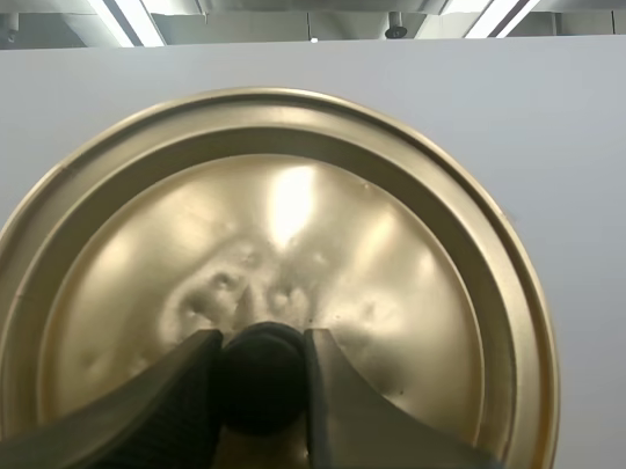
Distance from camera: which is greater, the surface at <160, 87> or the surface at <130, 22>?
That's the surface at <130, 22>.
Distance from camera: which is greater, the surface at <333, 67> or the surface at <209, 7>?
That's the surface at <209, 7>.
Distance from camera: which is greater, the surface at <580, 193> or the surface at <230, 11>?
That's the surface at <230, 11>.
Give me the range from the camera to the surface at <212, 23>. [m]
2.96 m, roughly.
